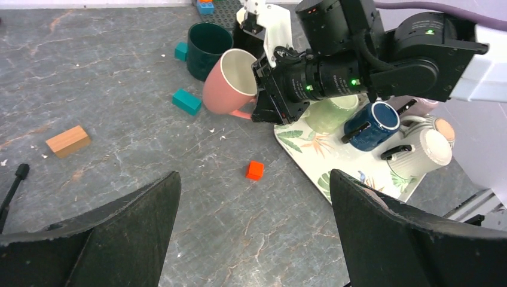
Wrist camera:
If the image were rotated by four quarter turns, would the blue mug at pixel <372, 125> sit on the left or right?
right
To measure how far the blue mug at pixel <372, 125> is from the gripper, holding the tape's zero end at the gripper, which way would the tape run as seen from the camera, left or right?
right
